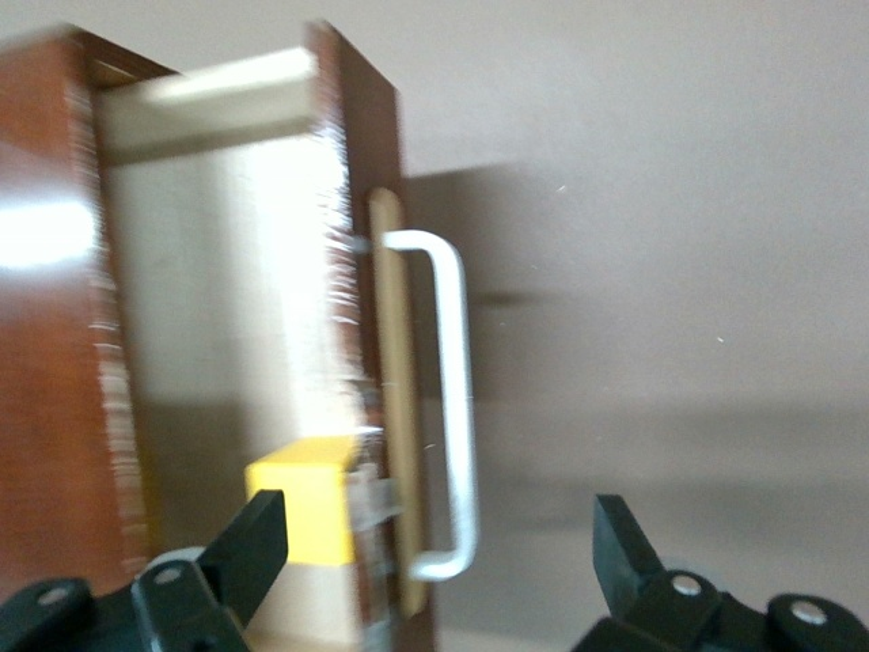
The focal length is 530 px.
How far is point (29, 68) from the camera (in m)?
0.226
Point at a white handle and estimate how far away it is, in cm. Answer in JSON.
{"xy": [459, 474], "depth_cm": 24.7}
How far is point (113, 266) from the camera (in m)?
0.230
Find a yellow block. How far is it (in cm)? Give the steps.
Pixel: (308, 469)
Edge pixels: (300, 440), (300, 563)
Apparent span = 563 − 440 = 123 px
True span ≈ 6.2 cm
Distance = focal length × true span ÷ apparent span = 530 × 6.2 ÷ 123 = 26.7 cm
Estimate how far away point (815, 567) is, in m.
0.334
